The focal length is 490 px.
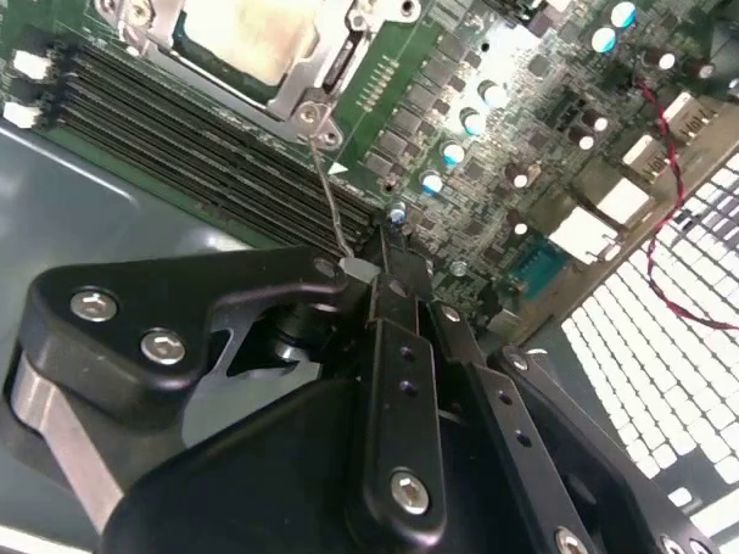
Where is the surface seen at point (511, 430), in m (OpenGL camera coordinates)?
(0.025, -0.026, -0.083)

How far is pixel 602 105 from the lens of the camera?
0.19m

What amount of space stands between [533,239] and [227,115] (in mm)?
143

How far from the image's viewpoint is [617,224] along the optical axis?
188 millimetres

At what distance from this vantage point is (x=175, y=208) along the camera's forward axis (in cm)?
21.5

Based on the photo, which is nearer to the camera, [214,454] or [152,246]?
[214,454]

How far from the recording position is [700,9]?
175 mm

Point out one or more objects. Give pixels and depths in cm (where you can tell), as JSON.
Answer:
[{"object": "thin wire locking lever", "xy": [329, 191]}, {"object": "cpu cover", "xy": [345, 57], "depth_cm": 17.9}]

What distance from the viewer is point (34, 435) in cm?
7.3

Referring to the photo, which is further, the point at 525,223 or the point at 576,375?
the point at 525,223

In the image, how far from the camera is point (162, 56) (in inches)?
7.11

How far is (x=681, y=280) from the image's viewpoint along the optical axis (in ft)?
0.53

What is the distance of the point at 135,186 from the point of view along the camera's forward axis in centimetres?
20.9

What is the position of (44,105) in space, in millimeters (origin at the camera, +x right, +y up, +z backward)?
(-124, 66, -181)

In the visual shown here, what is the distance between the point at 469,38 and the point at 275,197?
0.328 feet

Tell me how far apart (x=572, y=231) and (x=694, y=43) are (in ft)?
0.27

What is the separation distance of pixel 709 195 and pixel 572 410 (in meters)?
0.11

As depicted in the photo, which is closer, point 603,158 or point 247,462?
point 247,462
